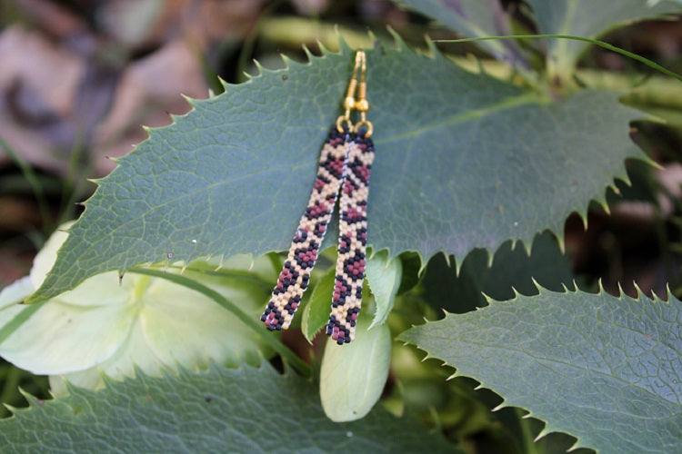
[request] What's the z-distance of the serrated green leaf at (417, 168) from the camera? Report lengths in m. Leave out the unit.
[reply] 0.250
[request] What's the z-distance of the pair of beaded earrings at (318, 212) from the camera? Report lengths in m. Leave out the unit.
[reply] 0.236
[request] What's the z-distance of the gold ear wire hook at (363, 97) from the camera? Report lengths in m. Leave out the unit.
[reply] 0.249
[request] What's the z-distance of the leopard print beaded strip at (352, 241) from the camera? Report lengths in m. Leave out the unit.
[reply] 0.234
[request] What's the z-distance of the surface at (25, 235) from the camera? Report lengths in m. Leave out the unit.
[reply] 0.348
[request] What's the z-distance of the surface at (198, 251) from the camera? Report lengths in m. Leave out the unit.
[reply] 0.226
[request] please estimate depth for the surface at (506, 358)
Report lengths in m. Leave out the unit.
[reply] 0.213
